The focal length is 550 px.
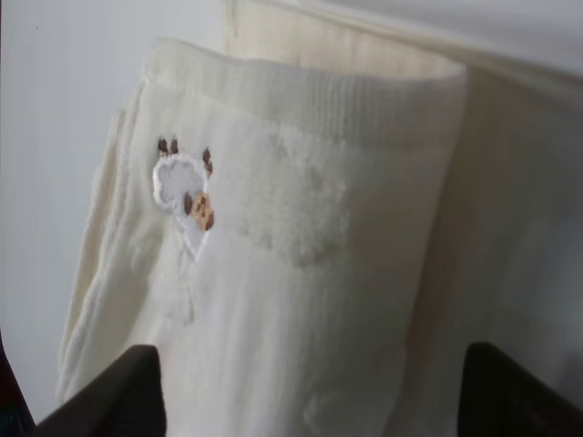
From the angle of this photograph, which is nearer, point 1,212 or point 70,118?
point 70,118

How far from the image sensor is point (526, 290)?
113mm

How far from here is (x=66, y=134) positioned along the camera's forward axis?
0.336m

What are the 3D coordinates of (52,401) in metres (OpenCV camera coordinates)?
(-0.191, 0.144, 0.444)

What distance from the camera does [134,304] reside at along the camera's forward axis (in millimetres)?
184

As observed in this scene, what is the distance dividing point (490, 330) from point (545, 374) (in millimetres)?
13

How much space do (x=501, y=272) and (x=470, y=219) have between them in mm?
13

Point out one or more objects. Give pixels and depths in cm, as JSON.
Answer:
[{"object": "cream towel", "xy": [301, 274], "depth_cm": 11.5}]

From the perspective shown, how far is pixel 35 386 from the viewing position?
1.562 feet

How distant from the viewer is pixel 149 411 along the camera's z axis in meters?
0.109

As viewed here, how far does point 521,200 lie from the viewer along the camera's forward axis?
0.113 metres

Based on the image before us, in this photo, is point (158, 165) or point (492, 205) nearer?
point (492, 205)

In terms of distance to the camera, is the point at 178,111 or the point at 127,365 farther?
the point at 178,111

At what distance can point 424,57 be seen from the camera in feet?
0.420

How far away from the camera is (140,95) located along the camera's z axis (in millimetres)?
177

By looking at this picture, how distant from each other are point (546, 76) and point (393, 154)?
0.032 metres

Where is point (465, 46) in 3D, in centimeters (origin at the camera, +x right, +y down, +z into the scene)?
(3.7, -3.7, 11.9)

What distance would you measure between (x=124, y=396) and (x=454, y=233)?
0.077m
